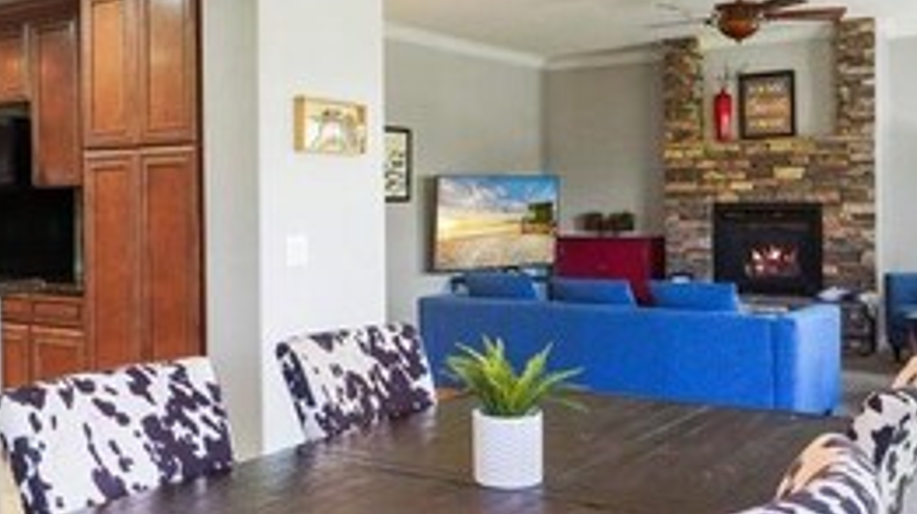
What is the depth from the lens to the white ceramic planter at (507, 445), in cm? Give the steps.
Edges: (507, 415), (507, 491)
Actual size across the view ≈ 14.4 cm
Apparent size = 491 - 415 = 76 px
Focal length ≈ 1040 px
Depth = focal length * actual size / apparent size = 1040 * 14.4 / 76 = 197.1 cm
